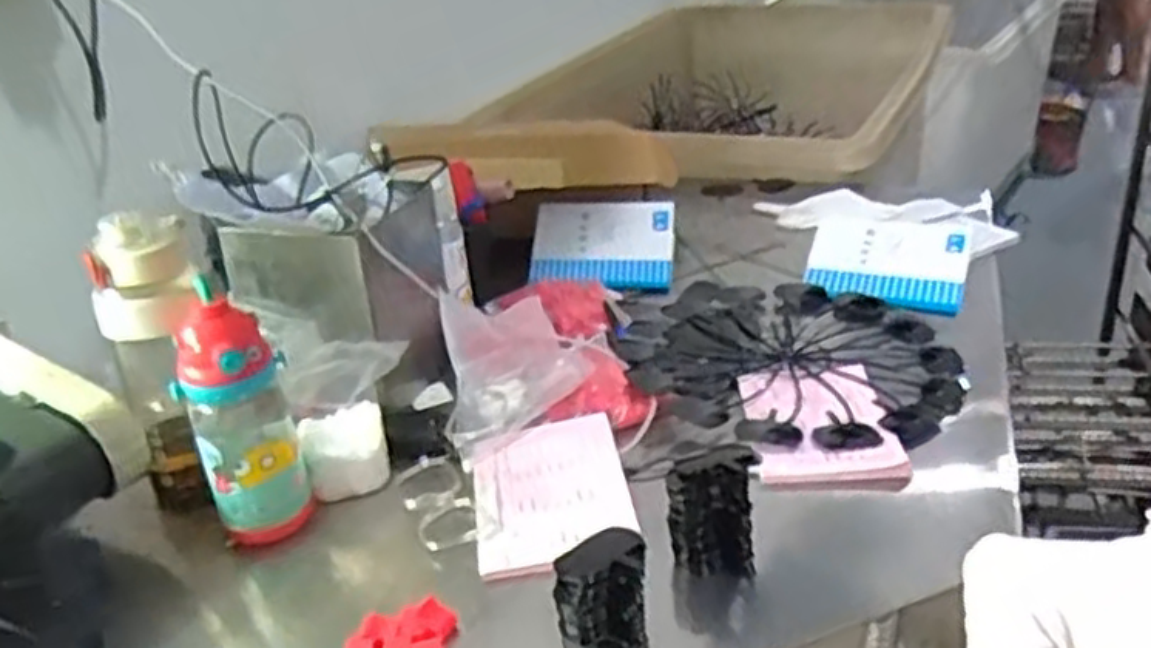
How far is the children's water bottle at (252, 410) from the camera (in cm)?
80.5
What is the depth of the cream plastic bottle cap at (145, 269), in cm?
80.2
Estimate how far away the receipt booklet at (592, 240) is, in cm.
122.4
